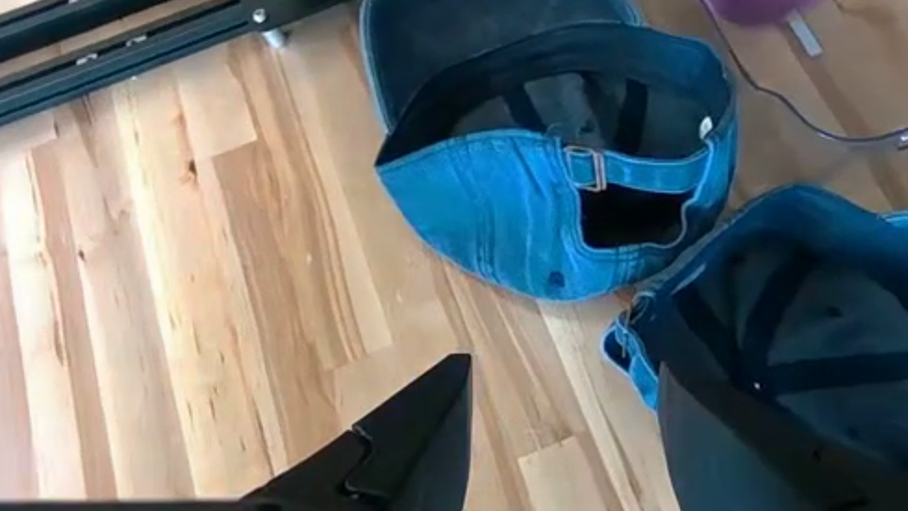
Q1. Estimate the distance from the fingertips to the dark blue cap at pixel (892,373).
A1. 28.6 centimeters

Q2. What vertical correction in the tool frame aligns the tool tip with the light denim cap at pixel (549,150)?
A2. Up by 1.8 centimeters

Q3. Quick check: fingertips to the light denim cap at pixel (549,150), along the approach axis, how far?
A3. 19.2 centimeters

